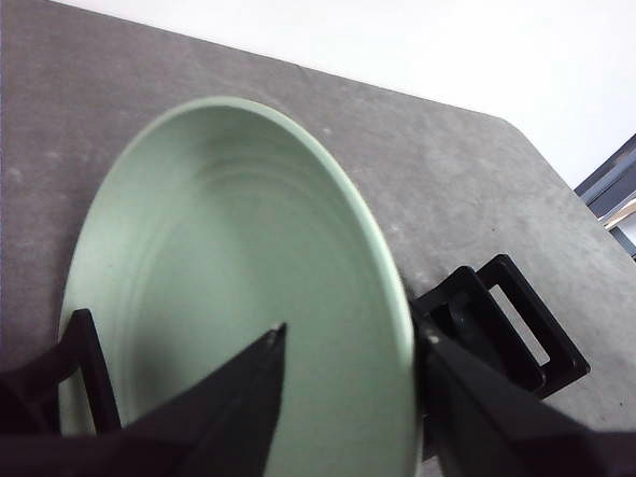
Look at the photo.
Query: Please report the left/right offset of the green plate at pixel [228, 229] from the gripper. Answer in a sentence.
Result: The horizontal offset in the image from the tool tip to the green plate at pixel [228, 229] is 50 mm to the left.
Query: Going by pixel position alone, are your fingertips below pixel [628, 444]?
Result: No.
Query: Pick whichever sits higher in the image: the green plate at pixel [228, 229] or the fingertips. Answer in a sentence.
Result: The green plate at pixel [228, 229] is higher in the image.
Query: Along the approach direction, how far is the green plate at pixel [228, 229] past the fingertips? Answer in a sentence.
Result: Measured along the approach axis, the fingertips are short of the green plate at pixel [228, 229] by 73 mm.
